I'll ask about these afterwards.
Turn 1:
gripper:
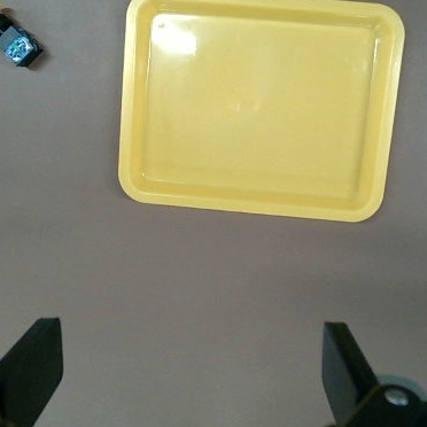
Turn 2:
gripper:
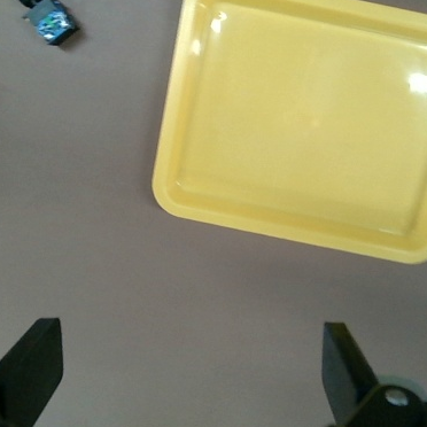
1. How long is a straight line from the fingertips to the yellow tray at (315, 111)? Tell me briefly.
14.8 inches from the fingertips.
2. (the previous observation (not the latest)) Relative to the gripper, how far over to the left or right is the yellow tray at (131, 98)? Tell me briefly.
Best guess: 4.0 inches to the left.
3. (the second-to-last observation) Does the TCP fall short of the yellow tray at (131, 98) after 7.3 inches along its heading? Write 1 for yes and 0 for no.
1
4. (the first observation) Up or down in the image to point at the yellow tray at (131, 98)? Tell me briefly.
Direction: up.
